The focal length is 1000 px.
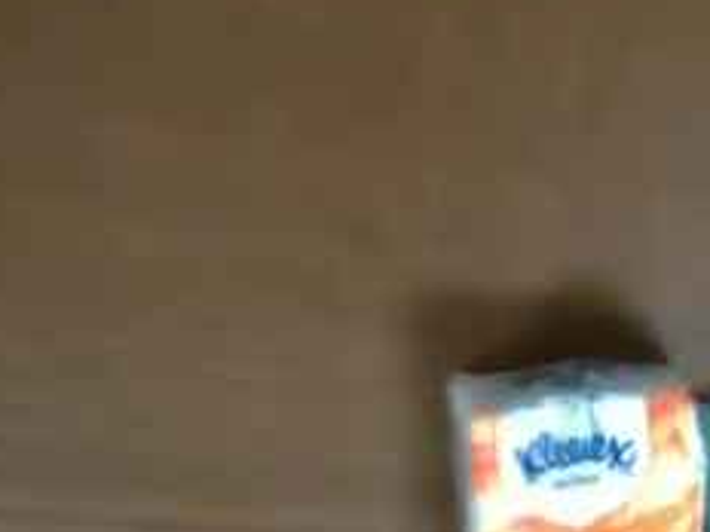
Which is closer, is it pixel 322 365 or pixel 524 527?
pixel 524 527

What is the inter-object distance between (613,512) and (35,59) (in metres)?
0.155

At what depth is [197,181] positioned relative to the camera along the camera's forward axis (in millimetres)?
223

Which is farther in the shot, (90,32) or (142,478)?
(142,478)

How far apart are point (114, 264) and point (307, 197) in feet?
0.148

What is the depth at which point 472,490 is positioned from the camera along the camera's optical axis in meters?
0.208

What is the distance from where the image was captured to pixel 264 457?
0.774 feet

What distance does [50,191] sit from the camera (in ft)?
0.738

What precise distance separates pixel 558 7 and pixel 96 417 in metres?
0.139

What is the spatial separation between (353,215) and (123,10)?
0.212 ft

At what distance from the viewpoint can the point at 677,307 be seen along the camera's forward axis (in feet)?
0.740

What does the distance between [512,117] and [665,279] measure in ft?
0.171

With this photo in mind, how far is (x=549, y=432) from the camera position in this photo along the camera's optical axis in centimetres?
20.4

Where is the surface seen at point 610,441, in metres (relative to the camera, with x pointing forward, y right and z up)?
(0.205, 0.054, -0.037)

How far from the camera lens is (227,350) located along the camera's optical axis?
0.758 ft

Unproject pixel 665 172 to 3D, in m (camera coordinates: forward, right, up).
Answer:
(0.219, 0.071, 0.021)

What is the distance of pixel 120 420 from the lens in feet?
0.771

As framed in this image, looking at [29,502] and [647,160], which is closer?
[647,160]

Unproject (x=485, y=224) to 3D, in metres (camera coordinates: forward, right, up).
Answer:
(0.223, 0.030, 0.009)

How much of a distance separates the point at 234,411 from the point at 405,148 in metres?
0.072

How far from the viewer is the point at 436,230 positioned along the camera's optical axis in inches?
8.81
